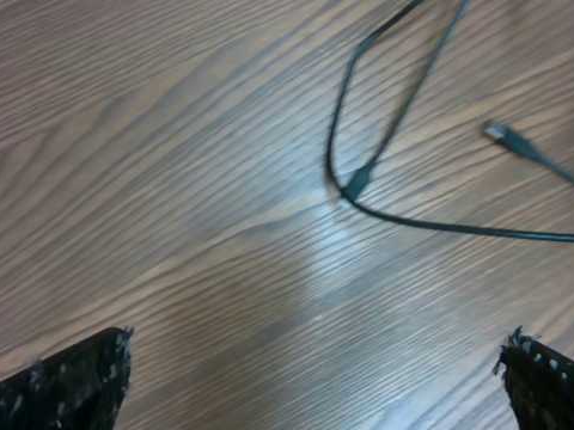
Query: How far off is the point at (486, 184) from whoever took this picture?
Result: The distance from the camera to the point at (486, 184) is 27.4 centimeters.
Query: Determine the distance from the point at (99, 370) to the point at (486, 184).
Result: The distance from the point at (99, 370) to the point at (486, 184) is 27.1 centimeters.
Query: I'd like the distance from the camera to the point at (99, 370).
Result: From where the picture was taken, the point at (99, 370) is about 8.5 centimeters away.
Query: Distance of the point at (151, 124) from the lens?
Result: The depth of the point at (151, 124) is 28.0 centimeters.
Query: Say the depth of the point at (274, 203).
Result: The point at (274, 203) is at a depth of 27.5 centimeters.
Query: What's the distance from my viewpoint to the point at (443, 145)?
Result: The scene depth at the point at (443, 145) is 27.6 centimeters.
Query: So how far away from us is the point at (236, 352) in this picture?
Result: The camera is separated from the point at (236, 352) by 26.9 centimeters.
